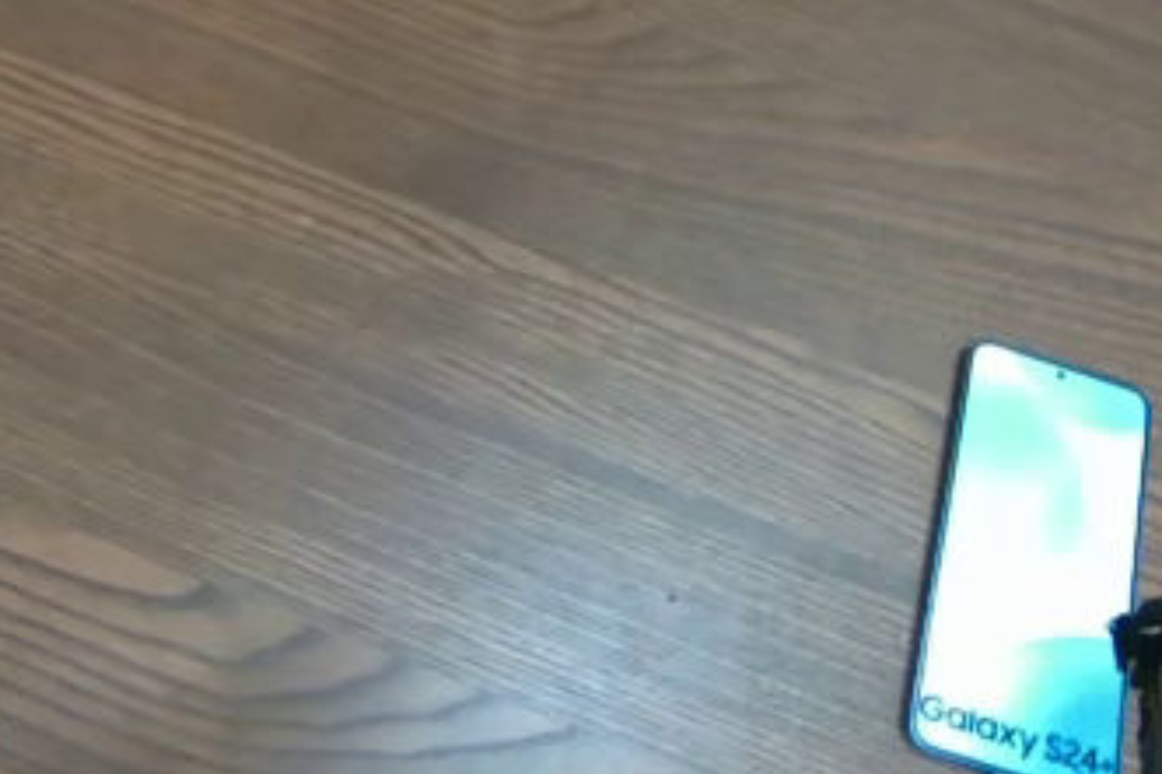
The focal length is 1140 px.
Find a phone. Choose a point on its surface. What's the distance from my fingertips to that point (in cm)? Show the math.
Where the fingertips would meet: pixel (513, 692), depth ≈ 9.5 cm
Phone: pixel (1016, 684), depth ≈ 40.1 cm
Forward = object depth - fingertip depth = 40.1 - 9.5 = 30.6 cm
Right of the fingertips ≈ 17.6 cm
Down from the fingertips ≈ 10.6 cm
Distance = sqrt(forward^2 + right^2 + down^2) = sqrt(30.6^2 + 17.6^2 + 10.6^2) = 36.9 cm
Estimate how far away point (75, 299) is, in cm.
41.7
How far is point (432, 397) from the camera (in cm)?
41.9
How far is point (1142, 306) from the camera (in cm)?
47.1
